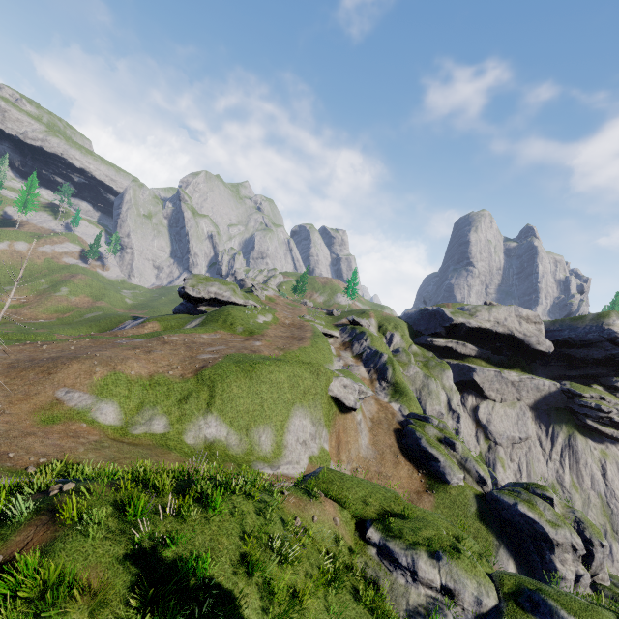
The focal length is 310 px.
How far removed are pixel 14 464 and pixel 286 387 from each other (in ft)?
54.9

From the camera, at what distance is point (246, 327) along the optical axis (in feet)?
132

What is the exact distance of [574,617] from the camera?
1075 cm

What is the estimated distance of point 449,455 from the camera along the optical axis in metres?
28.4

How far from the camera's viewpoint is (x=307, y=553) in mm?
11133

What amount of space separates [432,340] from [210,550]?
59.1 m

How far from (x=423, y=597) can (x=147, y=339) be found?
1122 inches

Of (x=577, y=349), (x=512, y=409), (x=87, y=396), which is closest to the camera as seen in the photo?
(x=87, y=396)

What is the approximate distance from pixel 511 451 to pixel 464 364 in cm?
1558

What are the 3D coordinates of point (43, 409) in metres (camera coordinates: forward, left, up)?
(17.50, 15.07, -5.66)

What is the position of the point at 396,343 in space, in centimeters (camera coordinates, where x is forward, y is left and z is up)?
(5944, -1662, -659)

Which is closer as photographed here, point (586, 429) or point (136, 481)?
point (136, 481)

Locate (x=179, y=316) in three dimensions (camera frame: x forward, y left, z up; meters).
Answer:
(49.00, 20.60, -1.15)

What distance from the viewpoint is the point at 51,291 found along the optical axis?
225ft

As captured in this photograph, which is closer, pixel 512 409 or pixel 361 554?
pixel 361 554

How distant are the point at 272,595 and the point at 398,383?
33.0 metres

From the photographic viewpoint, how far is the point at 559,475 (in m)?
50.6

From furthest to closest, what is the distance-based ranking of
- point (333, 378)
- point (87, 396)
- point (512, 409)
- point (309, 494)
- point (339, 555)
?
point (512, 409), point (333, 378), point (87, 396), point (309, 494), point (339, 555)

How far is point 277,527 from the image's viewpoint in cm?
1068

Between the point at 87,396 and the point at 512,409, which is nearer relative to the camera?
the point at 87,396

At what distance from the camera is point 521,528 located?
22.4 metres

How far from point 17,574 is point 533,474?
65.1 meters

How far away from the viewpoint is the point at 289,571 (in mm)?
9617
